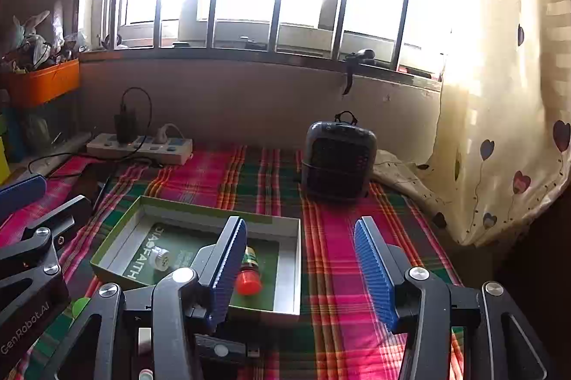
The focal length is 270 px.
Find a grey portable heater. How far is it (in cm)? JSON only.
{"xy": [339, 160], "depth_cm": 42.7}
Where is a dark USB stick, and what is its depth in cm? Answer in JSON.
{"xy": [227, 350], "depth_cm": 18.8}
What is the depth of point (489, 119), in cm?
44.2
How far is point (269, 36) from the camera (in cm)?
52.7
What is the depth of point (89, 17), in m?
0.522
